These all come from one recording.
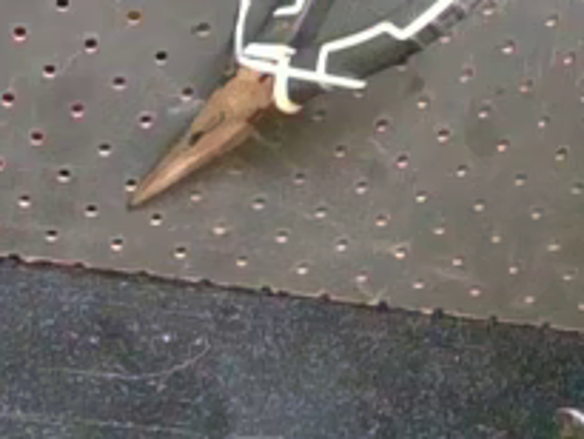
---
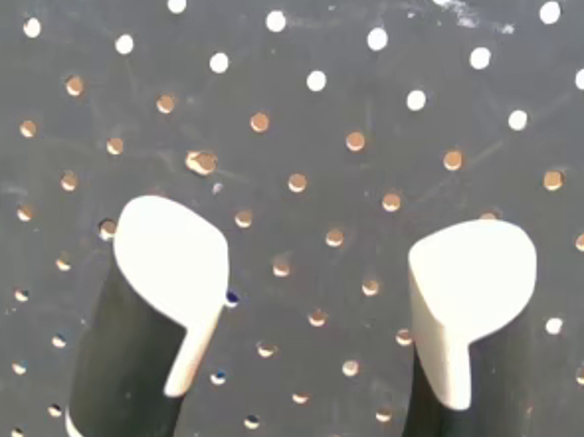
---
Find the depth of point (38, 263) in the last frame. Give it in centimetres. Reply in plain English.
Approximately 19.3 centimeters.
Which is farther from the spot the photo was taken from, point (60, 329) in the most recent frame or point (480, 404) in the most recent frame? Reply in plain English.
Probably point (60, 329) in the most recent frame.
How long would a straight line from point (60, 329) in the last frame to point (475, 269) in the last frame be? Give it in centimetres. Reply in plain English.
Straight line: 15.9 centimeters.
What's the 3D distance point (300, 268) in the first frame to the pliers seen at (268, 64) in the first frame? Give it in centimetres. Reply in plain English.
Somewhere around 9.7 centimeters.
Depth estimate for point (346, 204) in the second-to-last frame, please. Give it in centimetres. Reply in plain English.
Roughly 37.7 centimeters.
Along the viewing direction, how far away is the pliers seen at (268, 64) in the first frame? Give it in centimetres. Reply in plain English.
I'd say 32.3 centimeters.
